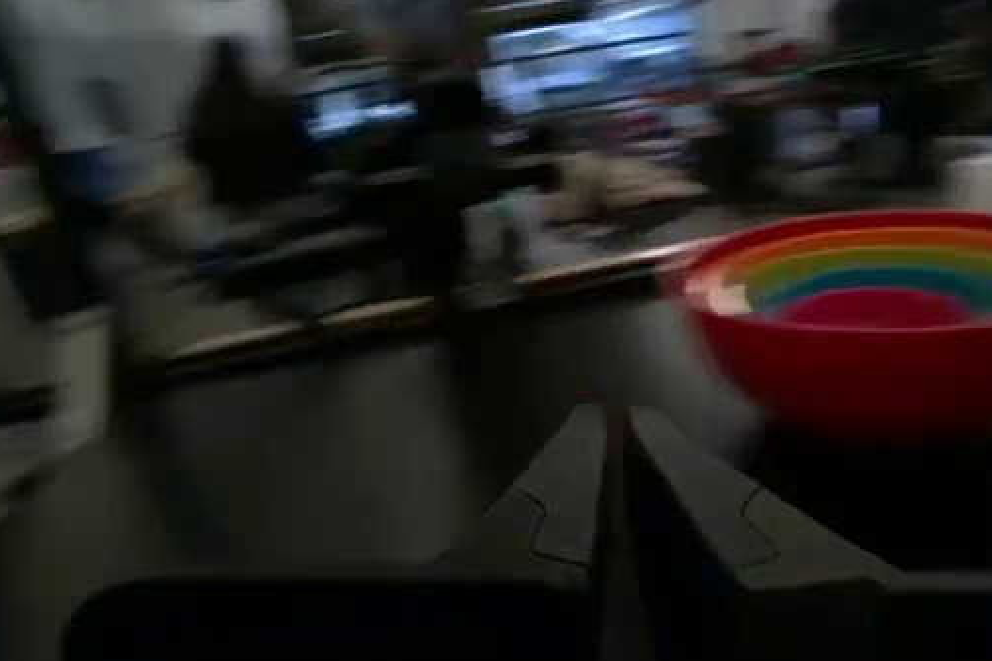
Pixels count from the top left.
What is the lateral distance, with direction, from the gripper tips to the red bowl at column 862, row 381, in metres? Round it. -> 0.15 metres right
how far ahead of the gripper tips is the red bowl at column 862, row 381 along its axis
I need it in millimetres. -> 197 millimetres
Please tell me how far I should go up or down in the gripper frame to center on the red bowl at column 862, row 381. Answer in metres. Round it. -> 0.09 metres down
